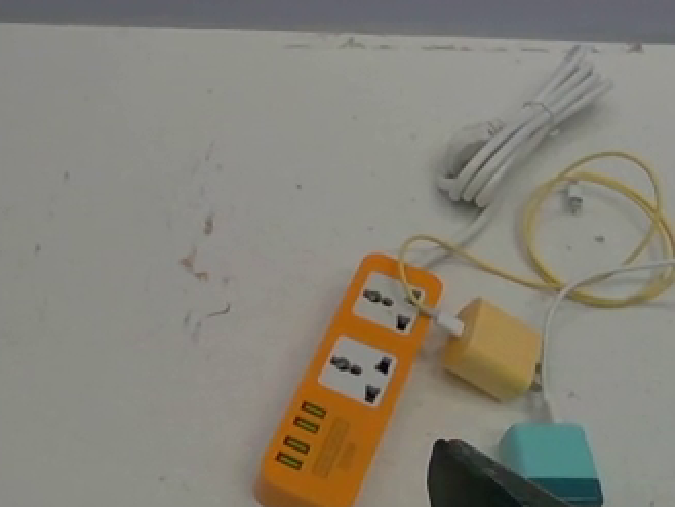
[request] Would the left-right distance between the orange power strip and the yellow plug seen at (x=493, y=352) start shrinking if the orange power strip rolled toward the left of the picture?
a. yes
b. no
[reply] b. no
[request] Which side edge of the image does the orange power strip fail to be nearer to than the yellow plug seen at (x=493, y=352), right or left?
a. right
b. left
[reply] a. right
